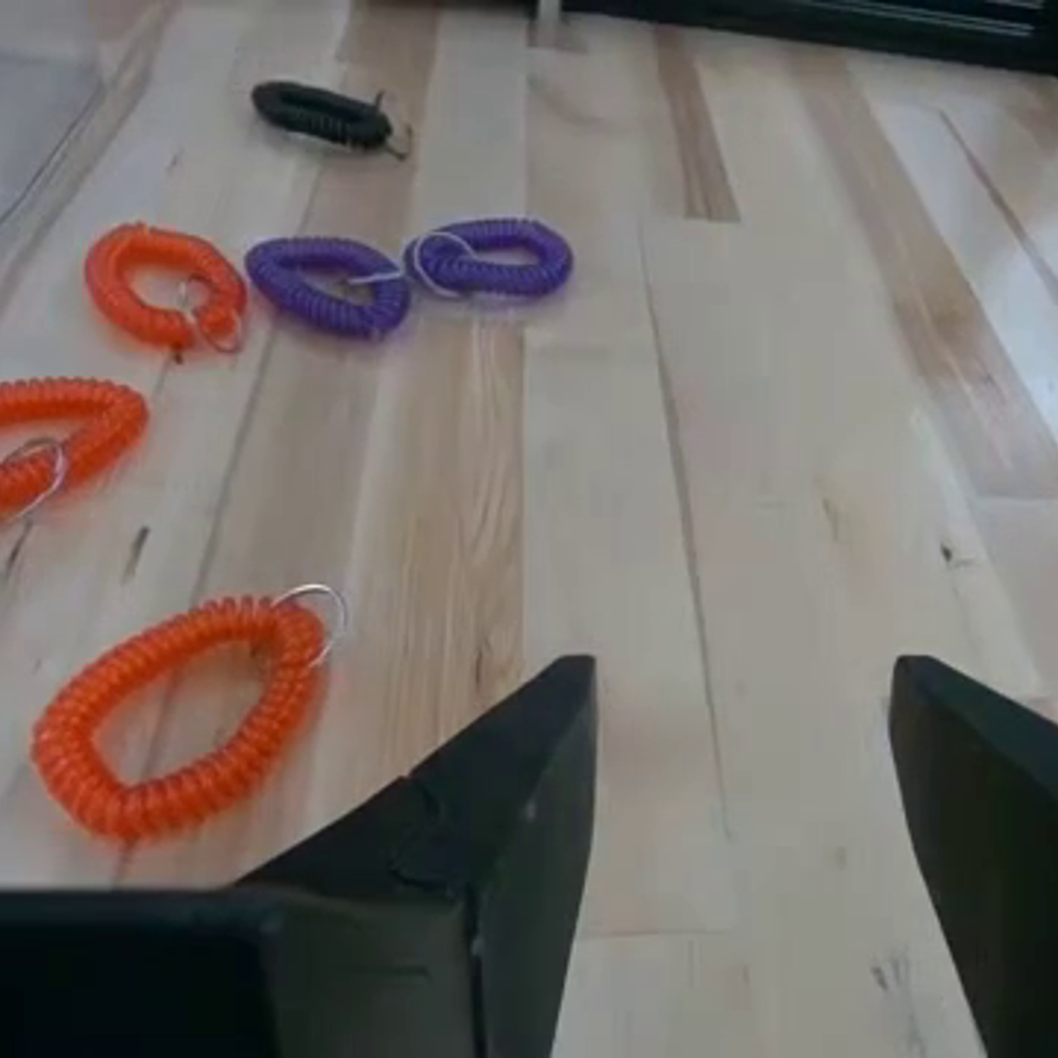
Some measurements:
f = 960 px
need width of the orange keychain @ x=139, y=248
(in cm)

5.0 centimeters

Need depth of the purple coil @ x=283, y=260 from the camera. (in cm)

31.9 centimeters

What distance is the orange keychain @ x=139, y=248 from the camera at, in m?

0.310 meters

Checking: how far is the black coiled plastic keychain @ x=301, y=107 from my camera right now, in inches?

15.4 inches

